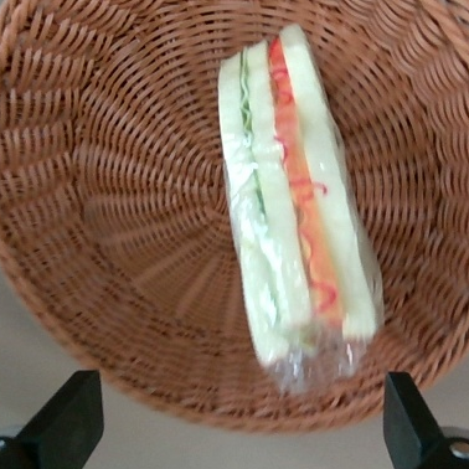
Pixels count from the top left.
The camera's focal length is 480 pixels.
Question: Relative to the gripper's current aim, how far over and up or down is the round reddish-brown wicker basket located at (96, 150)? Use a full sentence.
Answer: The horizontal and vertical correction to target the round reddish-brown wicker basket is 9.9 centimeters left and 7.5 centimeters up.

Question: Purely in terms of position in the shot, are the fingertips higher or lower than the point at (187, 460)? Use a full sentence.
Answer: In the shot, the fingertips appear higher than the point at (187, 460).

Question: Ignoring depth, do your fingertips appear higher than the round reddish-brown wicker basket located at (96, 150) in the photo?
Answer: No.

